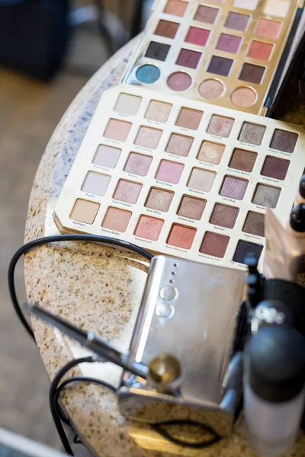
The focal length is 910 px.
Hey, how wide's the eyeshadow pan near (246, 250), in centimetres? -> 2.3 centimetres
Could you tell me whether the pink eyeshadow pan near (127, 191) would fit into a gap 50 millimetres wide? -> yes
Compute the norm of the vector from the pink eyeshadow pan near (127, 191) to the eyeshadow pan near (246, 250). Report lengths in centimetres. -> 10.8 centimetres
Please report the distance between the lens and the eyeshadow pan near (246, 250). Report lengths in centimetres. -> 69.7 centimetres
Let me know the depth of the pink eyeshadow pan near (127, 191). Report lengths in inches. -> 28.8 inches
